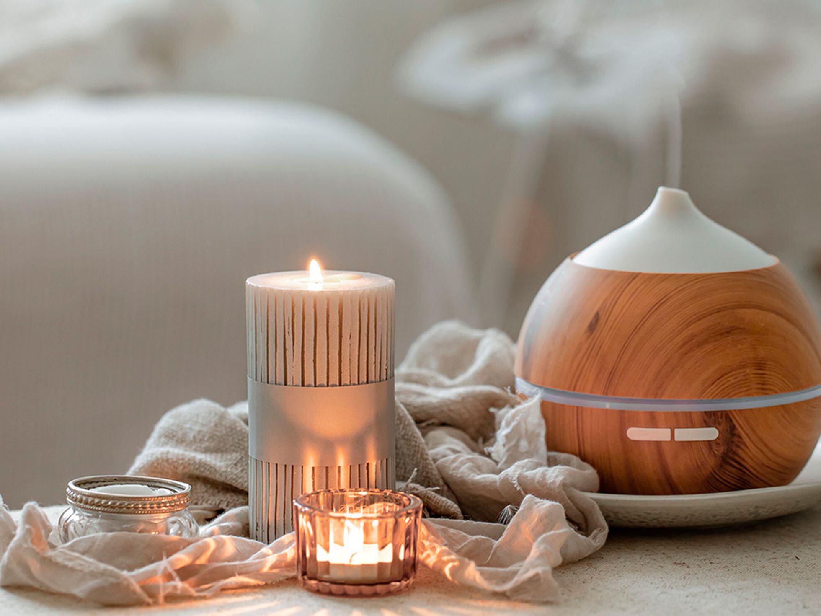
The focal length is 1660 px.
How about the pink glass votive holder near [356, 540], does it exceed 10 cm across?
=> No
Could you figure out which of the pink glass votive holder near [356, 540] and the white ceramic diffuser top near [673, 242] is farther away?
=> The white ceramic diffuser top is further away.
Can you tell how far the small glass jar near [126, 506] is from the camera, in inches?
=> 30.6 in or so.
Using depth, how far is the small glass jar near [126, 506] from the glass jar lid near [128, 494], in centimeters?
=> Around 1.6 cm, point to point.
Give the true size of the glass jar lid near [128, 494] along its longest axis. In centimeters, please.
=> Somewhere around 5.8 cm.
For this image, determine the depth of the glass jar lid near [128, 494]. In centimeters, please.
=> 79.3 cm.
